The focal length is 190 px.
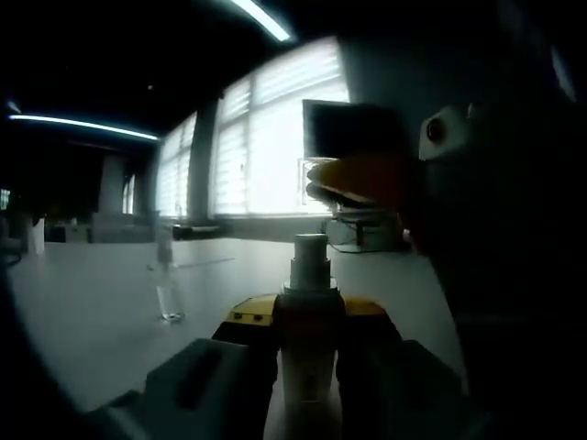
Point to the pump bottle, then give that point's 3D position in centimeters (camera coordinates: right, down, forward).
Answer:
(309,353), at (0.8, 7.5, 8.5)

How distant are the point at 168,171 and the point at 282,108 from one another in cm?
255.8

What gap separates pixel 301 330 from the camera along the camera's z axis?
0.279 feet

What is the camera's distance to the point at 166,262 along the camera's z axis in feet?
0.607

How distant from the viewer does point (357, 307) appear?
0.089m

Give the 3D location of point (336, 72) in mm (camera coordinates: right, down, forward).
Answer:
(359, -1243, 1341)

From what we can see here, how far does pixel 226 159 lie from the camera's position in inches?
81.74

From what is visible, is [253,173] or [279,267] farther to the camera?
[253,173]

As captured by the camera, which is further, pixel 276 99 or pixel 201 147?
pixel 201 147

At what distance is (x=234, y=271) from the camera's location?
43.2 centimetres

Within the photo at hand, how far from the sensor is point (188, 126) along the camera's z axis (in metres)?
2.664

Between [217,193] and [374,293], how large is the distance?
216.1cm

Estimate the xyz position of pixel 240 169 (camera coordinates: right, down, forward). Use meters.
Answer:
(-0.569, -0.475, 1.936)

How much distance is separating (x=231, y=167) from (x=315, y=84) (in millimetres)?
1231

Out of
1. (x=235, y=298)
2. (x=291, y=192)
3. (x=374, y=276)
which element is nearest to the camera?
(x=235, y=298)

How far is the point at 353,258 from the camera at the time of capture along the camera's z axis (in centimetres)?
56.2

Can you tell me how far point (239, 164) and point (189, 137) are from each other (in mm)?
1480

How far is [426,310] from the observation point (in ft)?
0.569
